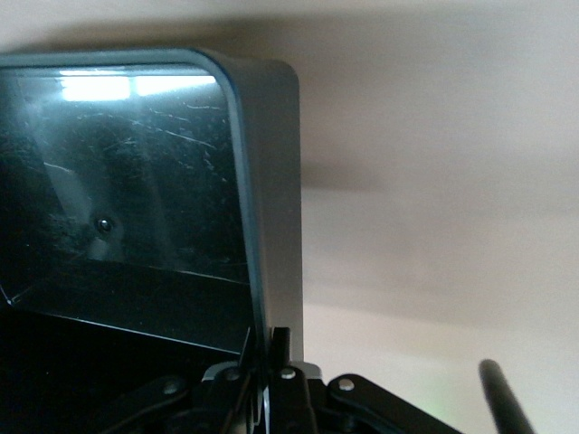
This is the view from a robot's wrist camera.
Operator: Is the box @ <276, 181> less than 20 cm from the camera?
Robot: yes
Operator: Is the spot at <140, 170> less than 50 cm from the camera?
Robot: yes
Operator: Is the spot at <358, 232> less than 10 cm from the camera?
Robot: no
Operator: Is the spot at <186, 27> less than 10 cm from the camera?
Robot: no
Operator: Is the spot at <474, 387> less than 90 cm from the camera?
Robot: yes
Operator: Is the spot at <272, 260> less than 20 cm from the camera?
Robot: yes
